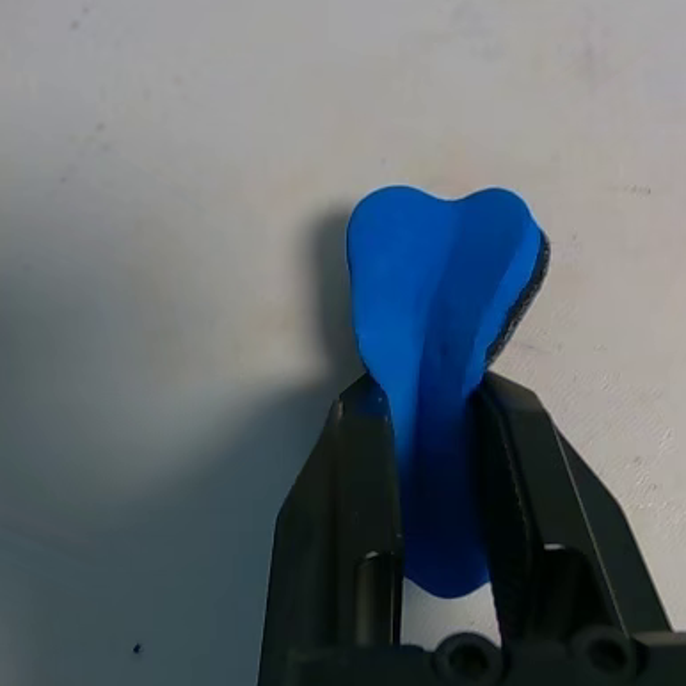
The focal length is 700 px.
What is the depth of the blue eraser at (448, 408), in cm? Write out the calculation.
Actual size ≈ 7.5 cm
Opposite edges: (448, 199), (448, 598)
Size in the image = 598 − 199 = 399 px
Distance from the camera = focal length × actual size ÷ size in the image = 700 × 7.5 ÷ 399 = 13.2 cm
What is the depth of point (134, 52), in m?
0.166
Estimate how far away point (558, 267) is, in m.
0.164
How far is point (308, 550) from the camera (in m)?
0.087
